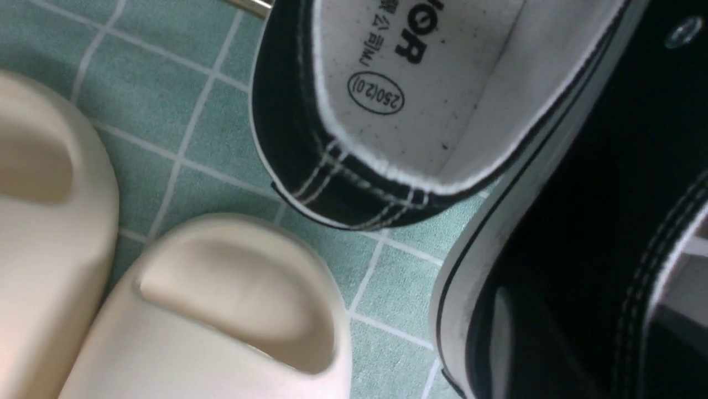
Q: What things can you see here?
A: A pair of cream slippers and black shoes with white insides, on a green surface with a white grid.
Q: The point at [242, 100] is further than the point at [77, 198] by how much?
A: Looks like 3.2 centimetres.
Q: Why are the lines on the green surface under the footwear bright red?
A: They aren't red; the lines on the green surface are white.
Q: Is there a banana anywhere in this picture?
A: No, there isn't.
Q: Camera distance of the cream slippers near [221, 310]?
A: Looks like 20.7 centimetres.
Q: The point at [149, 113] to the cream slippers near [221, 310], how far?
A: Somewhere around 8.7 centimetres.
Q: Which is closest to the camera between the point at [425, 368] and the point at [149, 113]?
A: The closer one is the point at [149, 113].
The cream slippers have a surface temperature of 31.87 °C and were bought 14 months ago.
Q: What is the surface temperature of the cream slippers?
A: 31.87 °C
